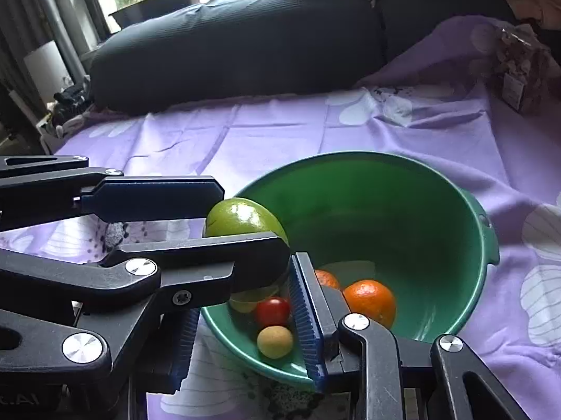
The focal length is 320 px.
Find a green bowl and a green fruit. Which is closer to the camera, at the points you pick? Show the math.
Green bowl: at (383, 217), depth ~ 28.0 cm
Green fruit: at (235, 215), depth ~ 11.9 cm
Comparison: 11.9 < 28.0
Closer: green fruit
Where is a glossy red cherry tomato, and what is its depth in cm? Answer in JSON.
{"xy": [273, 312], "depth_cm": 23.4}
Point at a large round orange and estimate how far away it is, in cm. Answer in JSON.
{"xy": [368, 298], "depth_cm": 19.7}
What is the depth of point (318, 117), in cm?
49.3
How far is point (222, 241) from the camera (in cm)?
8.6
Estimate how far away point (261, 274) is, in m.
0.09
